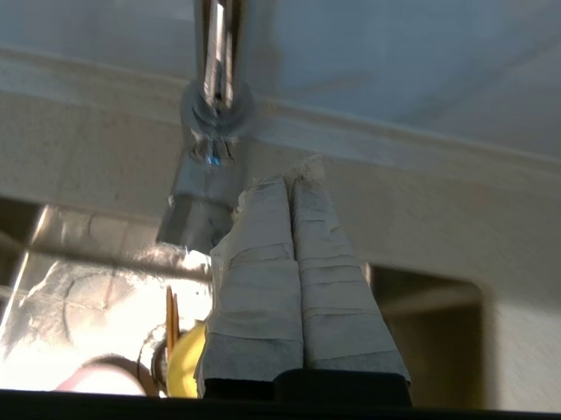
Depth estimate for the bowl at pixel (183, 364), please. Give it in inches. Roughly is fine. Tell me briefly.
The range from the camera to the bowl at pixel (183, 364) is 18 inches.

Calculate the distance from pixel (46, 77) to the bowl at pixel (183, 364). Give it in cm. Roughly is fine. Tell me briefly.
A string stretched from pixel (46, 77) to the bowl at pixel (183, 364) would measure 34 centimeters.

